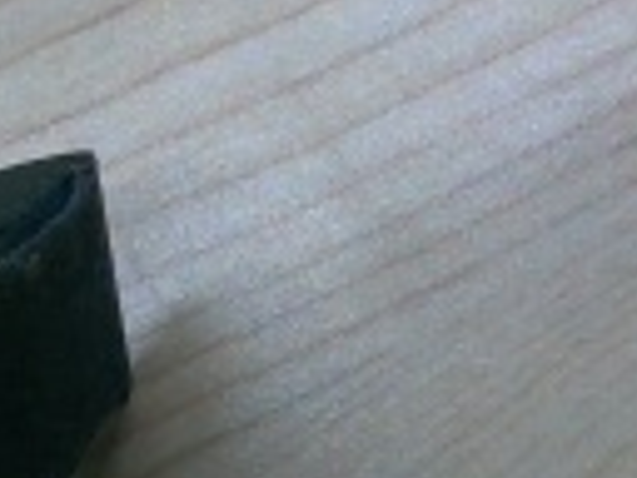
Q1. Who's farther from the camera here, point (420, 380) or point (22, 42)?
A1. point (22, 42)

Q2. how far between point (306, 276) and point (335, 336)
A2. 0.7cm

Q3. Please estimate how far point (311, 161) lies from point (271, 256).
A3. 1.0cm

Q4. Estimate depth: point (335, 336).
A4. 10.0cm

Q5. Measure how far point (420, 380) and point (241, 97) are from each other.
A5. 3.5cm

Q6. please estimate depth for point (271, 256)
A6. 10.5cm

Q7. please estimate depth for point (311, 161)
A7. 10.8cm

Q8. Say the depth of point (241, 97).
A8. 11.2cm

